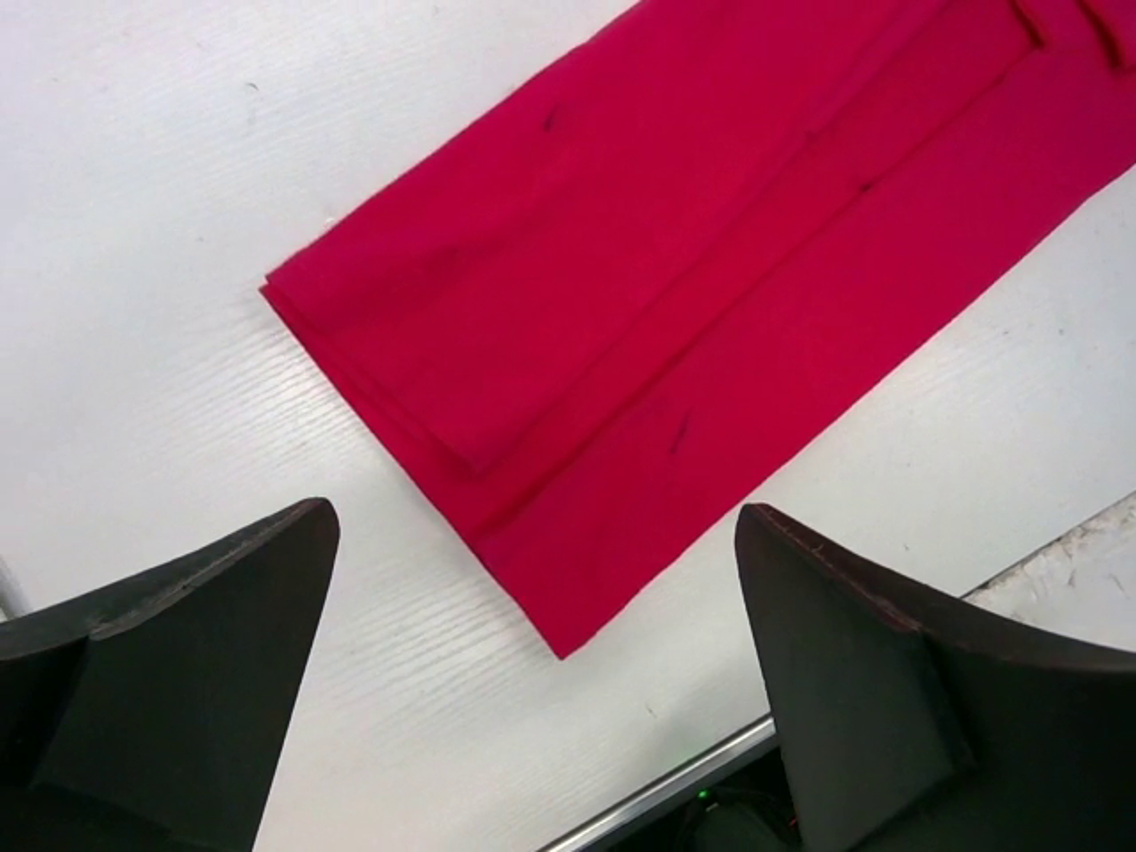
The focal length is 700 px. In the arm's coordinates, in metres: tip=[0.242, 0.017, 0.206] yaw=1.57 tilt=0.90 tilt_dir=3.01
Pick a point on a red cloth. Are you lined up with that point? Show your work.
Red cloth: pixel (597, 315)
Where the gripper would land if lowered straight down: (488, 474)
Offset right in the picture ≈ 0.052 m
Offset up in the picture ≈ 0.078 m
Picture right, in the arm's axes = (cos(yaw), sin(yaw)) = (cos(1.57), sin(1.57)) = (0.001, 1.000)
Picture up, in the arm's axes = (-sin(yaw), cos(yaw)) = (-1.000, 0.001)
Move = offset right × picture right + offset up × picture up = 0.052 × (0.001, 1.000) + 0.078 × (-1.000, 0.001) = (-0.078, 0.052) m
New position = tip + move = (0.242, 0.017) + (-0.078, 0.052) = (0.164, 0.069) m
Length of the move = √((-0.078)² + 0.052²) = 0.094 m
Lined up (within 0.02 m)? 0.094 ≥ 0.02, so no
